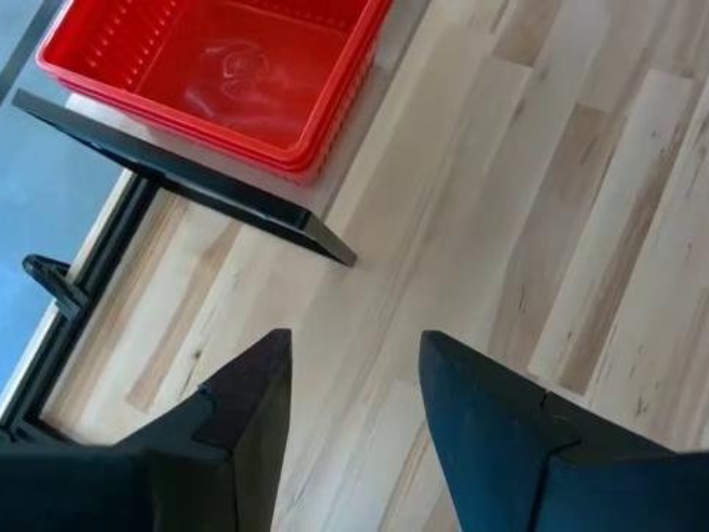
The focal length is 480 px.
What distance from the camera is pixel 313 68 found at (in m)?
0.289

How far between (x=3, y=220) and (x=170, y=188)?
4.551 ft

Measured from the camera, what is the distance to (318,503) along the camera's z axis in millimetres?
373

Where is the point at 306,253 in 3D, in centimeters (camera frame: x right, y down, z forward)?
(-4.3, -1.1, 42.2)

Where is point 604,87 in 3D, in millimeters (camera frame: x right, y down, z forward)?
(217, -155, 430)

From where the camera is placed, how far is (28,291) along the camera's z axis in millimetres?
1377

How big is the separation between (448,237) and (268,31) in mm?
215

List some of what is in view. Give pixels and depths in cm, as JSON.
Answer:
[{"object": "red baskets", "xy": [220, 67], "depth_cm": 29.6}, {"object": "black frame rail", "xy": [99, 290], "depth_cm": 42.9}]

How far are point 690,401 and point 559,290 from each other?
120 millimetres

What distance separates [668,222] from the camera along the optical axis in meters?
0.398

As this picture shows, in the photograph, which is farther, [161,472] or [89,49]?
[89,49]

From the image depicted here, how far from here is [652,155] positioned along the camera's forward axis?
1.351ft

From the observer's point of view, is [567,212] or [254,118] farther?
[567,212]

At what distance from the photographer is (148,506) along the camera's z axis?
34mm

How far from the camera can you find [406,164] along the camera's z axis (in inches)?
17.01

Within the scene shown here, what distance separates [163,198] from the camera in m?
0.450

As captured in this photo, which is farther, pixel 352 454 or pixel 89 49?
pixel 352 454

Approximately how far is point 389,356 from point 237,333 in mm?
133
